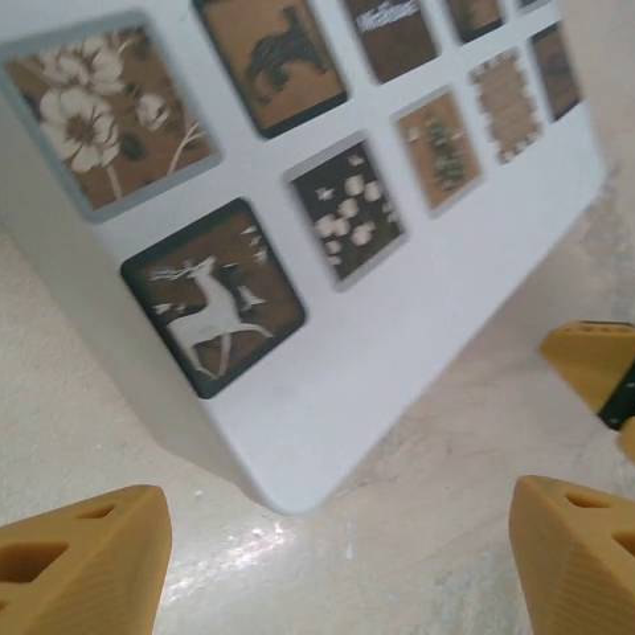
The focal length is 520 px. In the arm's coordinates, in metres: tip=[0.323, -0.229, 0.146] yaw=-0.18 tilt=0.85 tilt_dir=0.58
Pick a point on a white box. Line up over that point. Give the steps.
White box: at (442, 278)
Where the gripper would land: (115, 428)
Gap right in the image ≈ 0.085 m
Gap up in the image ≈ 0.055 m
Image right, in the arm's axes = (cos(yaw), sin(yaw)) = (cos(-0.18), sin(-0.18)) = (0.984, -0.179)
Image up, in the arm's axes = (-sin(yaw), cos(yaw)) = (0.179, 0.984)
Move = gap right × image right + gap up × image up = 0.085 × (0.984, -0.179) + 0.055 × (0.179, 0.984) = (0.093, 0.039) m
Goal = tip + move = (0.323, -0.229) + (0.093, 0.039) = (0.416, -0.190) m
Distance to move = √(0.093² + 0.039²) = 0.101 m
Already lined up (within 0.02 m)? 0.101 ≥ 0.02, so no
